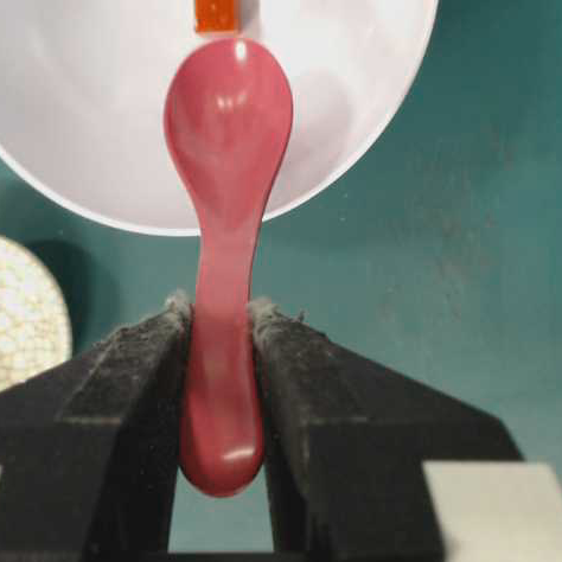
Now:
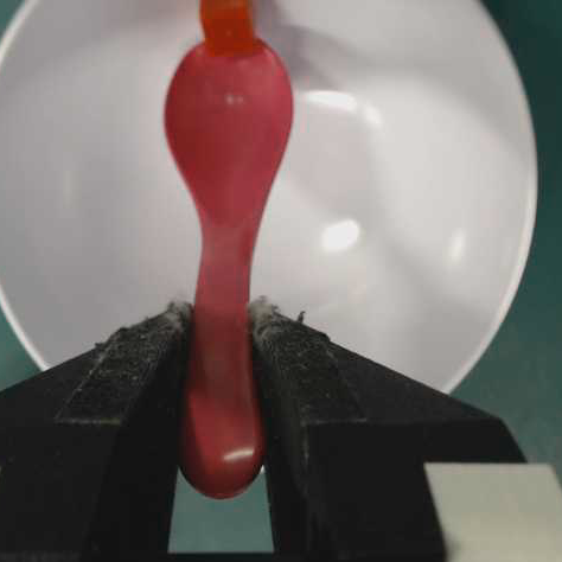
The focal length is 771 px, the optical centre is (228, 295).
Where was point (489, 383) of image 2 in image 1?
[418, 199]
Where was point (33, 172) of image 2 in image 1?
out of view
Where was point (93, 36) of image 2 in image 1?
out of view
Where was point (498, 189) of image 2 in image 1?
out of view
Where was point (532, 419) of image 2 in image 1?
[459, 232]
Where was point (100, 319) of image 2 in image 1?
[50, 120]
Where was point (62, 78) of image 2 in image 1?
out of view
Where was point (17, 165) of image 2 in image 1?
out of view
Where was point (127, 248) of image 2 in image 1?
[76, 64]
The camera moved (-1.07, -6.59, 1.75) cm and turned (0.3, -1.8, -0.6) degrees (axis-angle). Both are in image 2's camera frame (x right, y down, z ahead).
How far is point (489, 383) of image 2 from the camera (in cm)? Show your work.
Match in image 1: (418, 199)
Lens distortion: small
Without the rotation = (418, 199) rotated by (-0.3, 1.8, 0.6) degrees = (445, 204)
Parallax in y = 204 - 383 = -179 px
Pixels from centre = 204 - 295 = -91 px
Depth = (focal length · move down - pixels from centre · move ahead) / parallax = (771 · (-6.59) - (-91) · 1.75) / (-179) = (-5080.89 - (-159.25)) / (-179) = -4921.64 / (-179) = 27.5 cm
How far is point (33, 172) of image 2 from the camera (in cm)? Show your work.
Match in image 1: out of view, so can't triangulate
Depth ≈ 23.2 cm
